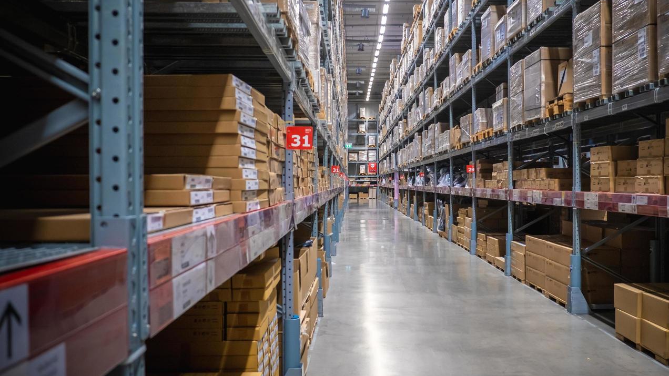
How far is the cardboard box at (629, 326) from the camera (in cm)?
426.6
